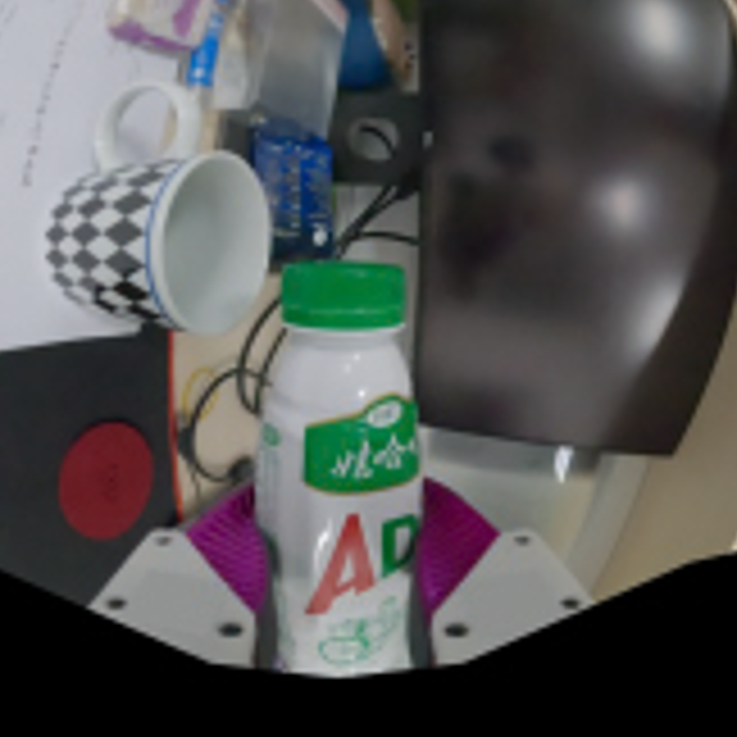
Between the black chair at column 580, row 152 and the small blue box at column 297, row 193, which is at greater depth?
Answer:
small blue box
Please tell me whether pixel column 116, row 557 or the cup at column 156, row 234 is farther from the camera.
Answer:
pixel column 116, row 557
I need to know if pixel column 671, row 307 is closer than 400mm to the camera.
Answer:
yes
